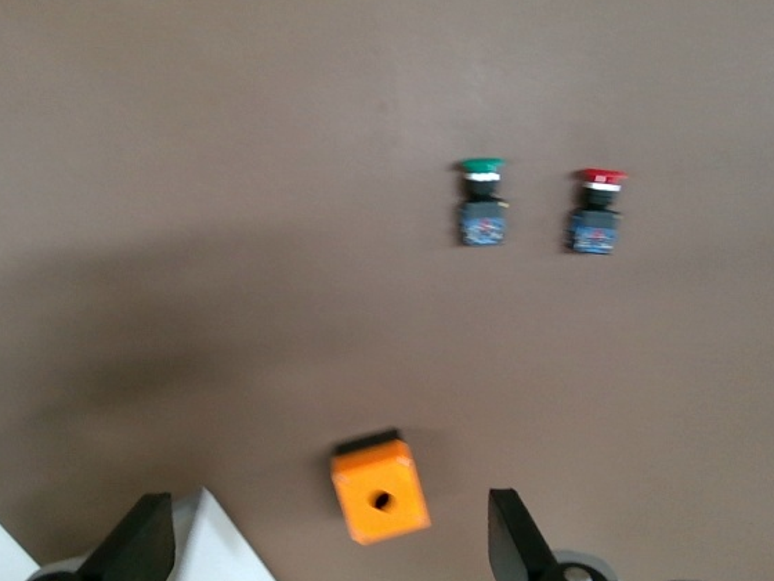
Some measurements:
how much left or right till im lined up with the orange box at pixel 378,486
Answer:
0.025 m right.
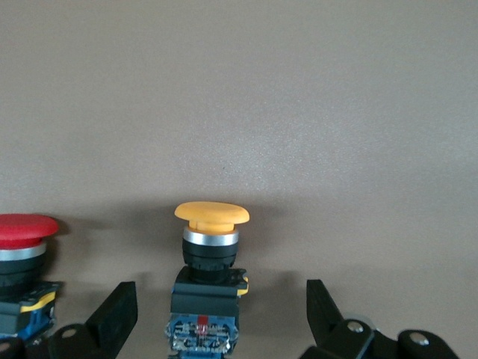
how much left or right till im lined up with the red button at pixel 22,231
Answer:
0.104 m left.
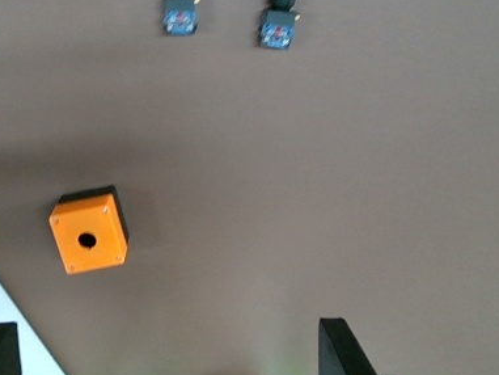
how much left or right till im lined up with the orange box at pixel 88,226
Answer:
0.119 m left.
